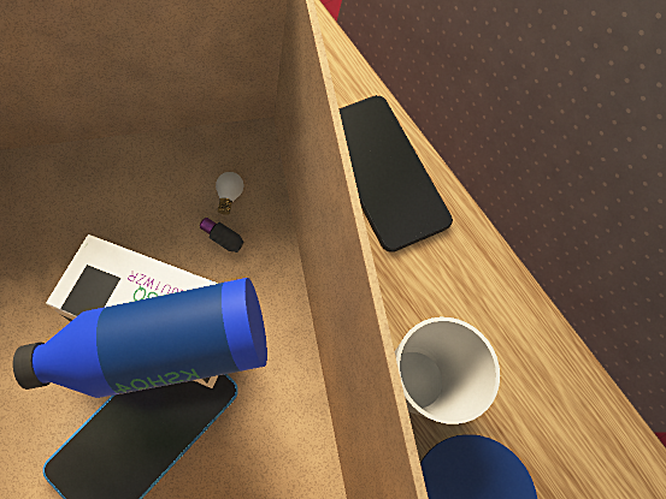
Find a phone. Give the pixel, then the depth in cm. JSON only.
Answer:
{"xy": [390, 177], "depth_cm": 58.5}

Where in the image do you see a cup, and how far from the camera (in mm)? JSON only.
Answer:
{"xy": [447, 370], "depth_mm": 527}

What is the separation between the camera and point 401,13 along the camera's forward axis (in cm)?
113.1

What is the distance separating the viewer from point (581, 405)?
55.4cm

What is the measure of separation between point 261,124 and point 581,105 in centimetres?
53.0

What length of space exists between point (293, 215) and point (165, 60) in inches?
7.03

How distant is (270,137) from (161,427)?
28.7cm

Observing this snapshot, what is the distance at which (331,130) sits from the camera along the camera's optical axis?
359mm

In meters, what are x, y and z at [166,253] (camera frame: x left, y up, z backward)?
(0.152, -0.003, -0.533)

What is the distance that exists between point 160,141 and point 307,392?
0.274 m

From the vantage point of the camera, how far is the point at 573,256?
109.1cm

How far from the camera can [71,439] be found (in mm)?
466

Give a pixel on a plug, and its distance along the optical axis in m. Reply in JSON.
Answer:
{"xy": [222, 235], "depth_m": 0.528}

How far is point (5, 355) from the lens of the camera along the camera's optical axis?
48.4 centimetres

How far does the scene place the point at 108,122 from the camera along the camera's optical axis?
0.533 m

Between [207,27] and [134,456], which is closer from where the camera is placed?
[207,27]

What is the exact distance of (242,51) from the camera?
1.573 feet

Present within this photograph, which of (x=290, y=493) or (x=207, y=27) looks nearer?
(x=207, y=27)

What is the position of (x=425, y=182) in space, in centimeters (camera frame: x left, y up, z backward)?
(-8.7, 6.5, -58.9)
